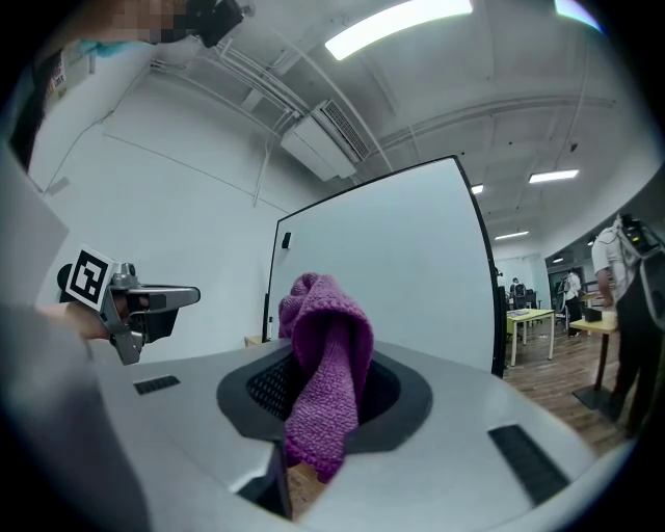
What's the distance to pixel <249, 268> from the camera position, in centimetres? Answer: 136.6 centimetres.
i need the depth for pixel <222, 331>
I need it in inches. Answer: 42.4 inches.
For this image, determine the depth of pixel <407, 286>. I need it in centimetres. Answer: 52.4 centimetres.
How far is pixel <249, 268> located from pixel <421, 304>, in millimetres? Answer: 1380 millimetres.
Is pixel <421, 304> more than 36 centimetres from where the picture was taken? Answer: Yep.
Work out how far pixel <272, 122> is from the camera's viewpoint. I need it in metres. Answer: 1.534 metres.
